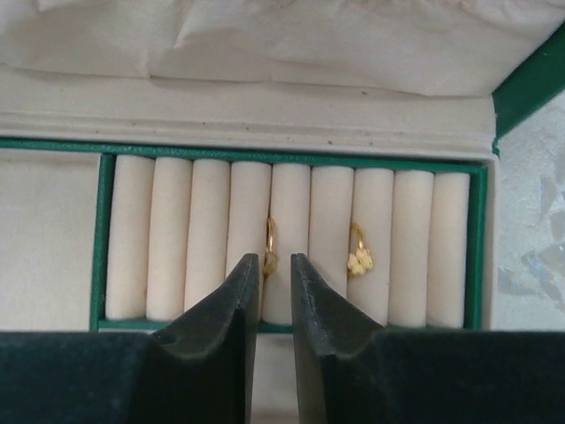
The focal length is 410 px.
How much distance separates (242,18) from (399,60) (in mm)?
55

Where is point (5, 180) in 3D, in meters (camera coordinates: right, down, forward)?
(-0.114, -0.013, 0.163)

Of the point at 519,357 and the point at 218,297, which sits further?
the point at 218,297

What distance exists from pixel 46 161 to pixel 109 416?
0.159 metres

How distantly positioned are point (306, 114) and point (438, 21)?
0.176 feet

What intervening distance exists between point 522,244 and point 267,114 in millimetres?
163

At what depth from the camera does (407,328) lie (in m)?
0.159

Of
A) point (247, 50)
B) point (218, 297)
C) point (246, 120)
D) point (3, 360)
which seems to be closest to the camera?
point (3, 360)

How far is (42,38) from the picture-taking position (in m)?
0.126

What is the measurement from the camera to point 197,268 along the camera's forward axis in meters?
0.154

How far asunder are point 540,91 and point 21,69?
183 millimetres

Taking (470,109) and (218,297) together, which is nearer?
(218,297)

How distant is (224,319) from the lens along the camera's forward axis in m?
0.085

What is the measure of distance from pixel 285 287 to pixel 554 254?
16.3 centimetres

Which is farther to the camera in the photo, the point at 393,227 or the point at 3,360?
the point at 393,227

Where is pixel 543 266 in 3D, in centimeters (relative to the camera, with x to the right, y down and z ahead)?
(14.3, 3.0, 22.2)

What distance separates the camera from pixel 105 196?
0.151 m

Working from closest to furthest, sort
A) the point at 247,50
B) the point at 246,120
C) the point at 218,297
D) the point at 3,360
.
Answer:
1. the point at 3,360
2. the point at 218,297
3. the point at 247,50
4. the point at 246,120

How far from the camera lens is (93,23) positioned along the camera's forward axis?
12.0cm

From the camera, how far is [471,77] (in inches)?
5.82

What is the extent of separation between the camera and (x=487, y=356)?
0.107ft

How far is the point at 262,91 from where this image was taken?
151mm

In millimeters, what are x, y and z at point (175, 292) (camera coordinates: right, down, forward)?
(-41, 31, 154)
